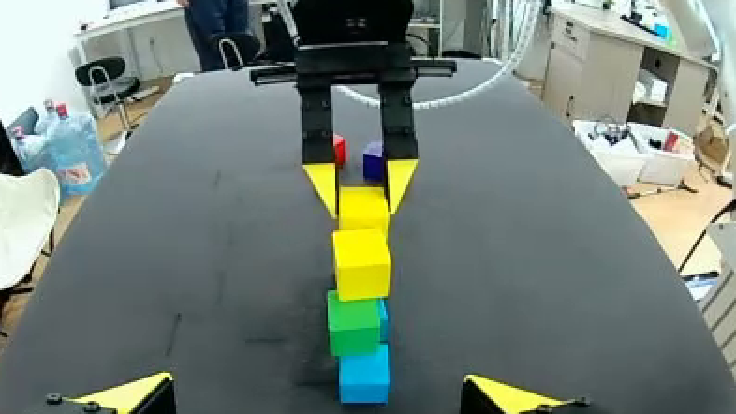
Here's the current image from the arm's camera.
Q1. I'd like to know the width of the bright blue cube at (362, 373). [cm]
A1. 3.0

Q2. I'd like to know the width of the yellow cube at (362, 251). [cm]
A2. 3.1

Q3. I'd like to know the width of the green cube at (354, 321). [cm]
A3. 2.9

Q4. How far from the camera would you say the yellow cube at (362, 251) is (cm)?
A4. 22.7

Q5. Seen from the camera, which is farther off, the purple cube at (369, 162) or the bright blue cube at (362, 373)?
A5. purple cube

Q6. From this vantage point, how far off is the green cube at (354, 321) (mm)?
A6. 225

